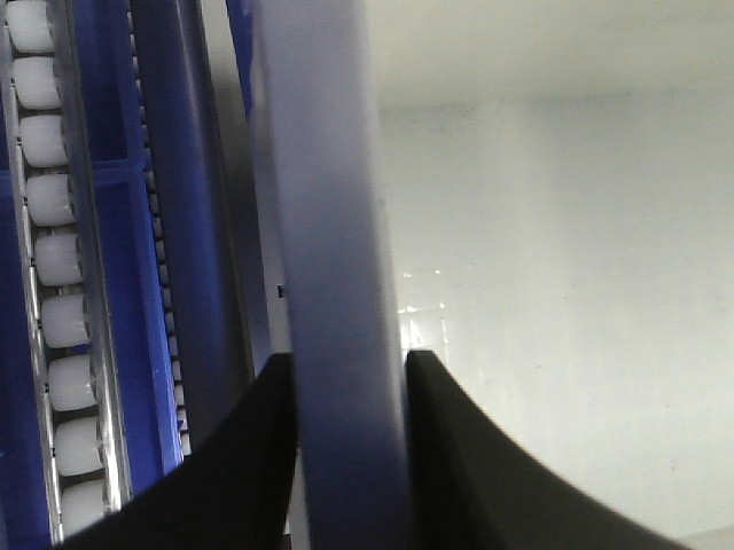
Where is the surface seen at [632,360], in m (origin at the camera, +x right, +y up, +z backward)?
(0.155, -0.061, -0.315)

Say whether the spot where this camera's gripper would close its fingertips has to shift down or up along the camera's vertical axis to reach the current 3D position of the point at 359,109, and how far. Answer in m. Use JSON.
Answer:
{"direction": "up", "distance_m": 0.052}

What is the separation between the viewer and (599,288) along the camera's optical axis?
1.034 feet

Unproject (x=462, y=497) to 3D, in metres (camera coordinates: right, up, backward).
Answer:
(0.015, -0.033, -0.075)

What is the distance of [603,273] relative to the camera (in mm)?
316

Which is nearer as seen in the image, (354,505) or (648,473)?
(354,505)

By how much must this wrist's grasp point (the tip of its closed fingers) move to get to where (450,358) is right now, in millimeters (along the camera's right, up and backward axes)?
(52, -27, -178)

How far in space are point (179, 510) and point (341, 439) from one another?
30 mm

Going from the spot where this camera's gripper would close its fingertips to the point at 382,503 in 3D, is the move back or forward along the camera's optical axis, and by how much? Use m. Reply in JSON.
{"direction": "back", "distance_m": 0.032}

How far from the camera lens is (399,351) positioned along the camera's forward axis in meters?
0.089

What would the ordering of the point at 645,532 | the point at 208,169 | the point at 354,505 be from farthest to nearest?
the point at 208,169
the point at 354,505
the point at 645,532

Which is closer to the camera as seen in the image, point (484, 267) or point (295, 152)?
point (295, 152)

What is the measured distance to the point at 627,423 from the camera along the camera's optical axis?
313mm

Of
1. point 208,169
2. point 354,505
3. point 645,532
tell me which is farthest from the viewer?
point 208,169

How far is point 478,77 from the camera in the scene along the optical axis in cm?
26.7

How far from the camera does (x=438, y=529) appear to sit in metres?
0.091

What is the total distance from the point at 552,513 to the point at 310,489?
1.47 inches

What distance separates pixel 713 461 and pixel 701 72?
212mm

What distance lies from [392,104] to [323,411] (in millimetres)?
227

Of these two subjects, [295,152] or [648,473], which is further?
[648,473]

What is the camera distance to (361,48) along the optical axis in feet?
0.287

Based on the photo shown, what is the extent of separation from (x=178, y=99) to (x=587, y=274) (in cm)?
23.5

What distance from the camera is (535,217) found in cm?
31.2

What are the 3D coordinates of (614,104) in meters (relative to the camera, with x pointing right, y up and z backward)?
(0.148, 0.082, -0.322)

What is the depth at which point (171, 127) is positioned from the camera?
0.924 feet

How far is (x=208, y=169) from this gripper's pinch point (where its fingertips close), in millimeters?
187

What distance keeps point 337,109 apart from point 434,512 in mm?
68
